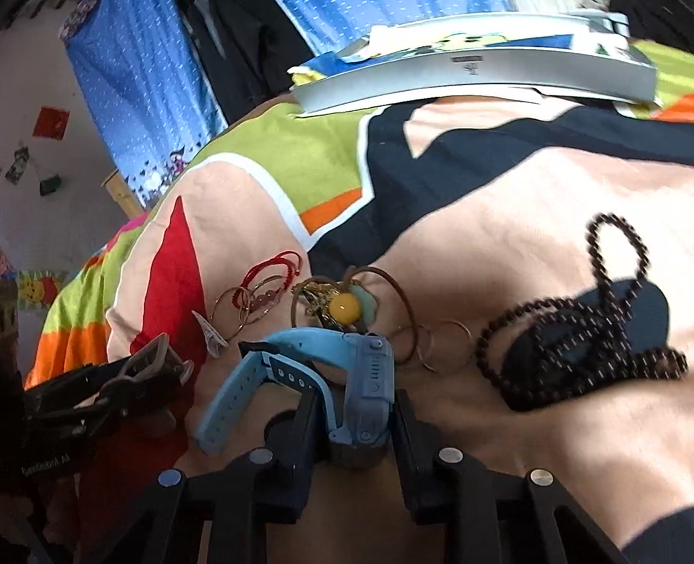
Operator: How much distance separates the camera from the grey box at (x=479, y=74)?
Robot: Close to 18.5 cm.
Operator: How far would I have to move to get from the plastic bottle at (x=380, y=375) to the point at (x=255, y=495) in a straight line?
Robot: I don't see a plastic bottle.
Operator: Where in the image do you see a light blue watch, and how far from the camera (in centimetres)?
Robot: (x=364, y=387), 10.5 cm
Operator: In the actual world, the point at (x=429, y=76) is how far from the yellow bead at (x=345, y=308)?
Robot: ~20.2 cm
